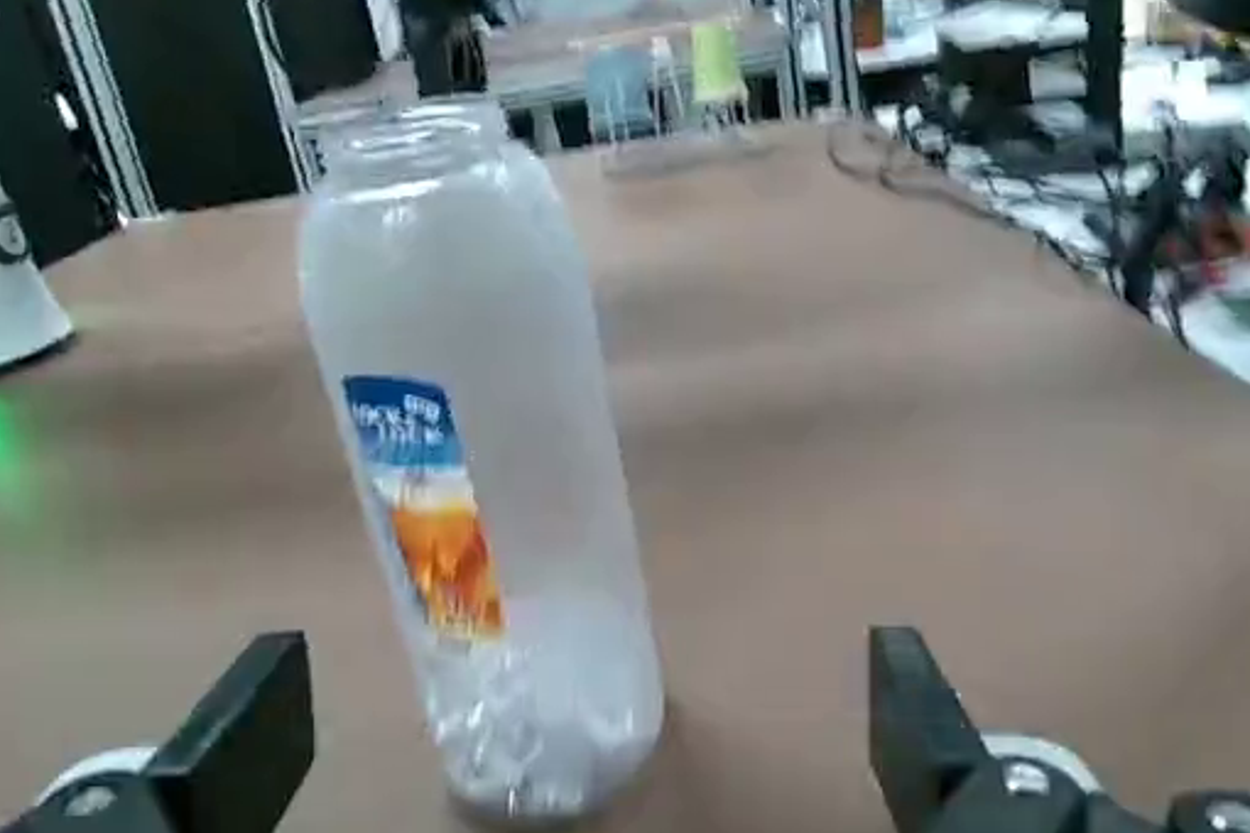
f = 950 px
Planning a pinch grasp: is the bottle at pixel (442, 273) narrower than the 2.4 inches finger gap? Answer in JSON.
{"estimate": false}
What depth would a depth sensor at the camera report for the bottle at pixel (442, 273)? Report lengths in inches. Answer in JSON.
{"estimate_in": 10.5}
